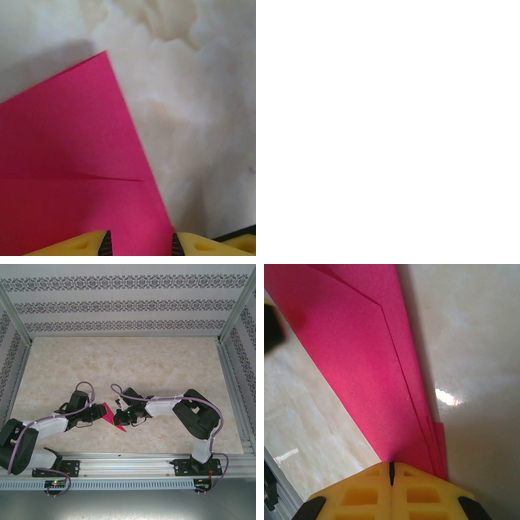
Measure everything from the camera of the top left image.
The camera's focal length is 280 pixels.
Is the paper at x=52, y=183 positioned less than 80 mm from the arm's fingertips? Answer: yes
